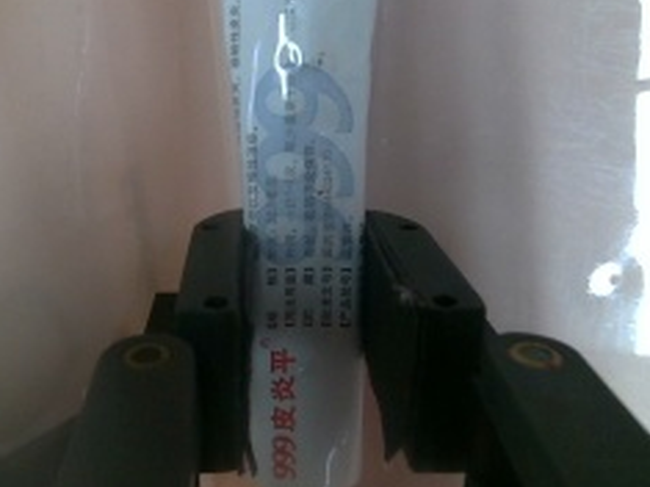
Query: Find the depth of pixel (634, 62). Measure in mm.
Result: 108 millimeters.
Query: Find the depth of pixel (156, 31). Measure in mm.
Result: 122 millimeters.
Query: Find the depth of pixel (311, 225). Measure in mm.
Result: 93 millimeters.
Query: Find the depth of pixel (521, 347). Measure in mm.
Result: 77 millimeters.
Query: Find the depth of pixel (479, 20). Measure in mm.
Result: 111 millimeters.
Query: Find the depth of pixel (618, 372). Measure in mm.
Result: 124 millimeters.
